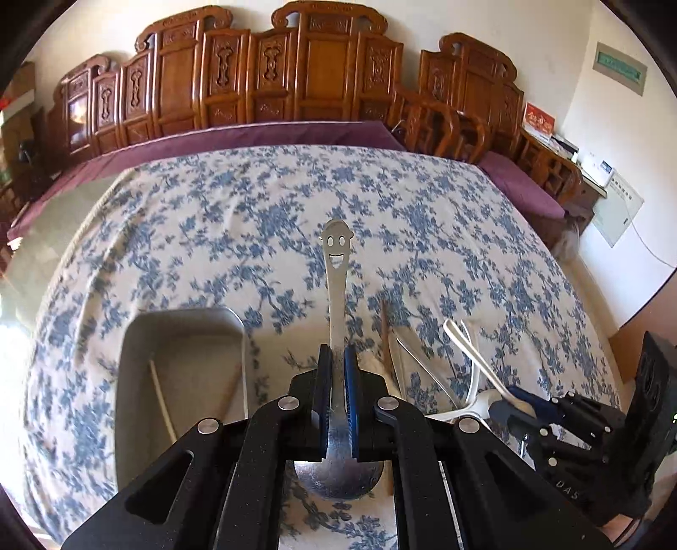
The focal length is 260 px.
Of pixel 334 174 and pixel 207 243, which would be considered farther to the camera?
pixel 334 174

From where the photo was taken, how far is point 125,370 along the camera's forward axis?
164mm

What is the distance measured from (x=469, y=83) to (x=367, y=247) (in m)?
1.34

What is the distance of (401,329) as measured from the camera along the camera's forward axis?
0.918 feet

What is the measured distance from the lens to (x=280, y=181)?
1.441ft

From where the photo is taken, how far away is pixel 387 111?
3.367 feet

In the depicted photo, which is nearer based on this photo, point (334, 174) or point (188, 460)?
point (188, 460)

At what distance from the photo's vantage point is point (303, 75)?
868mm

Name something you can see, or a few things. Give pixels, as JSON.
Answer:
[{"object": "metal spoon", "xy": [337, 296]}]

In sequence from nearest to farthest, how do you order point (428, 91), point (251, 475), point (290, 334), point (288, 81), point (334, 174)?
point (251, 475)
point (290, 334)
point (334, 174)
point (288, 81)
point (428, 91)

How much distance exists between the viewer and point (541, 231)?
2.963ft

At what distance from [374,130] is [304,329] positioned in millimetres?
1026

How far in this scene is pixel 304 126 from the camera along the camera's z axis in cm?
94.4

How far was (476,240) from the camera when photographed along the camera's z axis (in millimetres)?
402

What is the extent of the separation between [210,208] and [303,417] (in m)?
0.40

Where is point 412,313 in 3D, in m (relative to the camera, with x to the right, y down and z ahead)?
(0.087, 0.030, 0.294)

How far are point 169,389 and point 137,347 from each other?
0.170 ft

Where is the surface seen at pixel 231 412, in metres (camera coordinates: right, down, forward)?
(-0.097, 0.113, 0.204)
